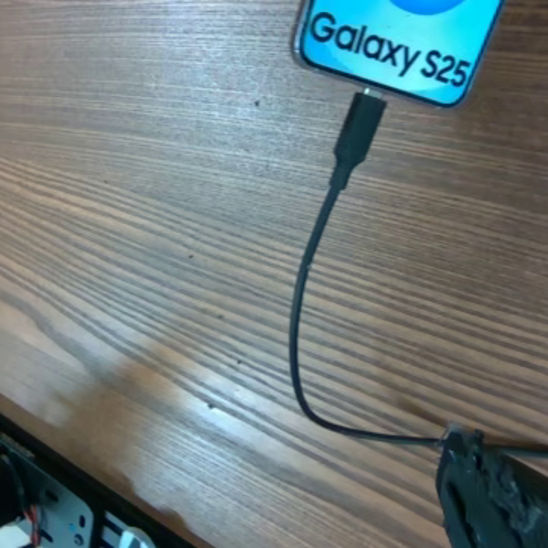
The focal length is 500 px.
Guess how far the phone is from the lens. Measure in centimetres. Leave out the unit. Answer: 16.4
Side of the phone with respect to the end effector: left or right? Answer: right
